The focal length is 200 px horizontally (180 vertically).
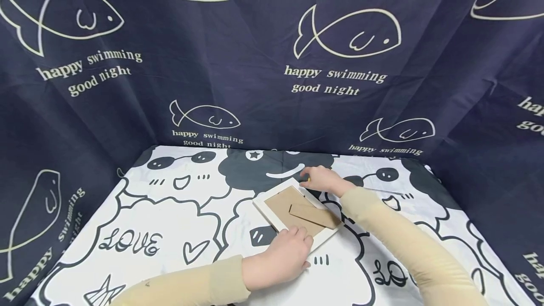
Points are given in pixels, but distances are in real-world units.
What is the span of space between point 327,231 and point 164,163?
0.549 m

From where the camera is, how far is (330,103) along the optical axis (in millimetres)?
579

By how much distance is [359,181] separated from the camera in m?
0.644

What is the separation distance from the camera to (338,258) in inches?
18.10

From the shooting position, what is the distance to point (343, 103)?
57.5cm

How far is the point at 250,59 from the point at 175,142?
1.483ft

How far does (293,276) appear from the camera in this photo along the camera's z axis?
0.352 m

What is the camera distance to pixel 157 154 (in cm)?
68.9

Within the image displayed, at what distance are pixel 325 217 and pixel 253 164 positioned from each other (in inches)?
11.36

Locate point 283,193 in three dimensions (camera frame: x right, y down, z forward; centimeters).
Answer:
(4.5, 12.8, 57.2)

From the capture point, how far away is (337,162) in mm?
695

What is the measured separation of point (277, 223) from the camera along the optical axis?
1.657ft

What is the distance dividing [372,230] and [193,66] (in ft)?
1.936

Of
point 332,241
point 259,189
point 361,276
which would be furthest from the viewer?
point 259,189

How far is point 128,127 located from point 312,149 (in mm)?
617

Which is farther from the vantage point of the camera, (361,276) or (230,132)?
(230,132)

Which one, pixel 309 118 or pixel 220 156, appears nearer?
pixel 309 118

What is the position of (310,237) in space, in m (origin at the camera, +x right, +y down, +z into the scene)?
(0.091, 0.198, 0.422)

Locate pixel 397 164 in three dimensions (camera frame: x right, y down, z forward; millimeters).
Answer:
(455, 47, 699)

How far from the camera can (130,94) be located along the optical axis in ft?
2.008

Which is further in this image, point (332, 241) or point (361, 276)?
point (332, 241)

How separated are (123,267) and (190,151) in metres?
0.396

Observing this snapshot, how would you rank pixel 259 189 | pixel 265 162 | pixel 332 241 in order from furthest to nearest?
pixel 265 162 → pixel 259 189 → pixel 332 241
